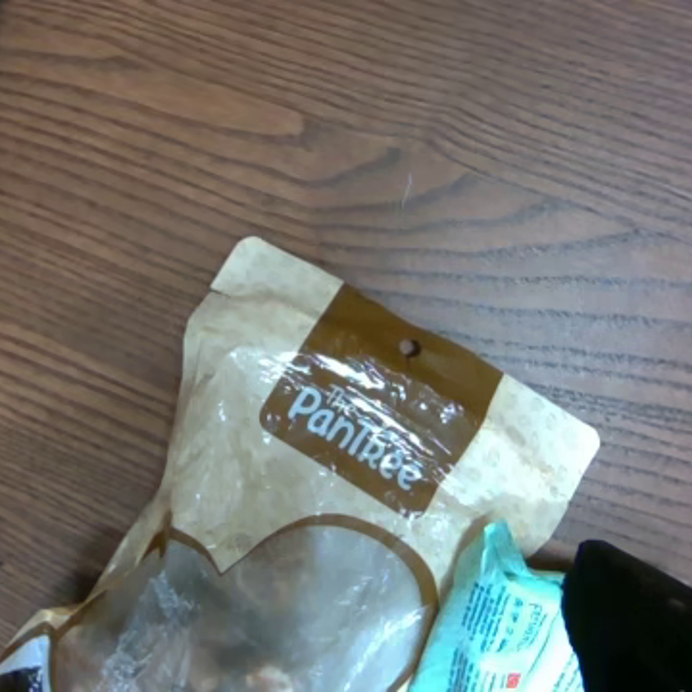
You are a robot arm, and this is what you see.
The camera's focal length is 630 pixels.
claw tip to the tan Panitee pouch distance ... 0.132 m
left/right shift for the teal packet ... Right 0.078 m
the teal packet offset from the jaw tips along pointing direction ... 0.070 m
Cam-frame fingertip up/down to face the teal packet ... Down
